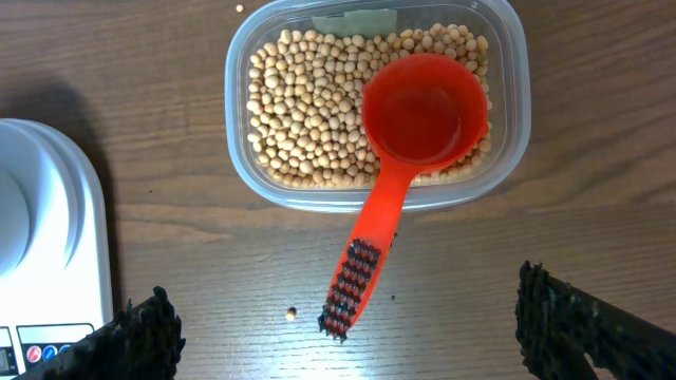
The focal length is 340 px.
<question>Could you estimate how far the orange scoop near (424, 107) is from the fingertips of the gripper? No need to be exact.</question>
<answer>Approximately 13 centimetres.</answer>
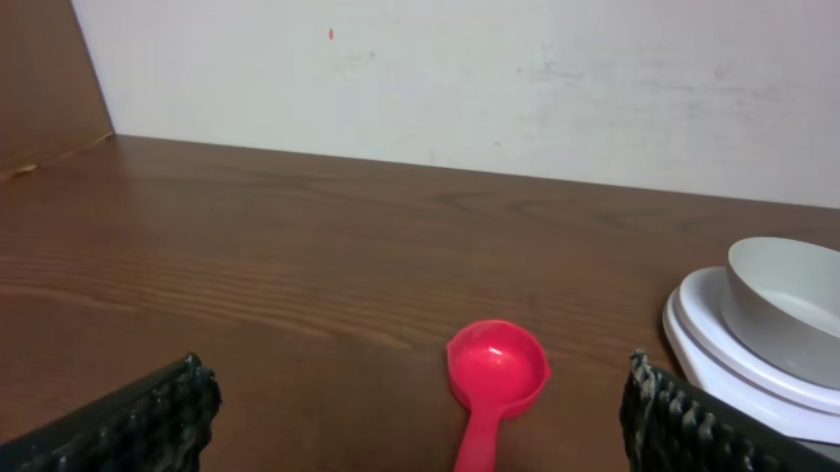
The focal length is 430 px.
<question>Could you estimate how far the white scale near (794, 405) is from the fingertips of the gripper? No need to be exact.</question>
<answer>Approximately 30 centimetres.</answer>
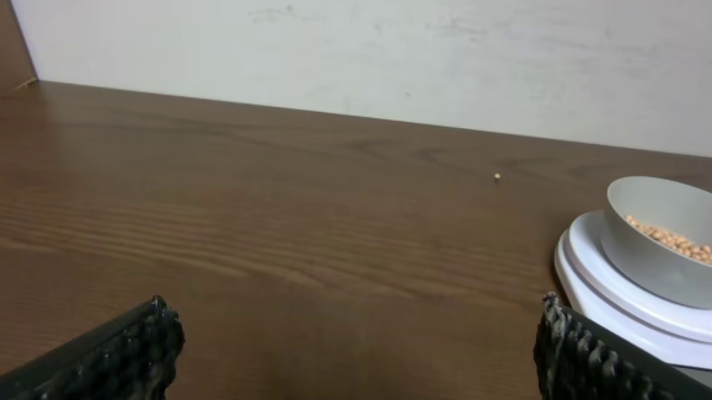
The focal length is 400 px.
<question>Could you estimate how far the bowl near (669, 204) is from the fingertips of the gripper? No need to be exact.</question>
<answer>Approximately 37 centimetres.</answer>
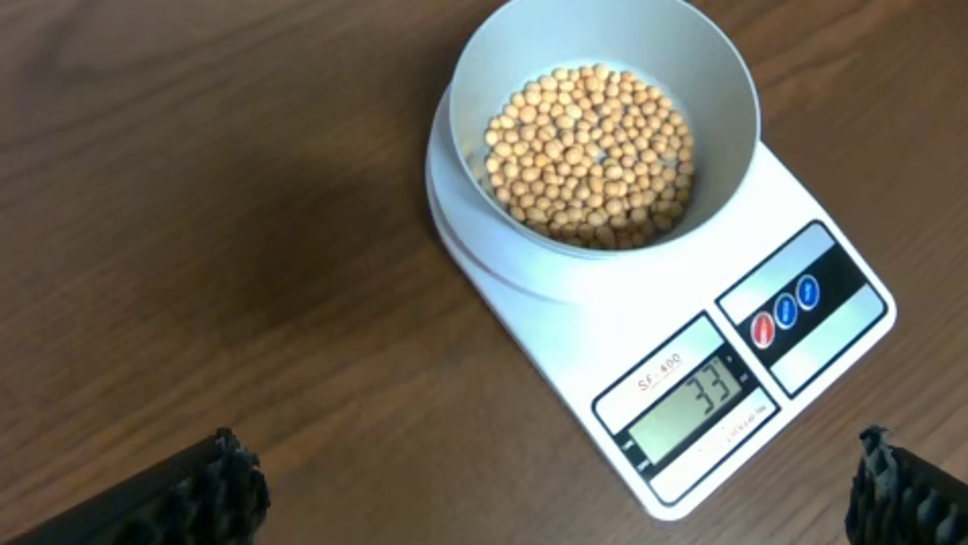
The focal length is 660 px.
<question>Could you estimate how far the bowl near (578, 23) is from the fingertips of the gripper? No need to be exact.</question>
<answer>Approximately 23 centimetres.</answer>
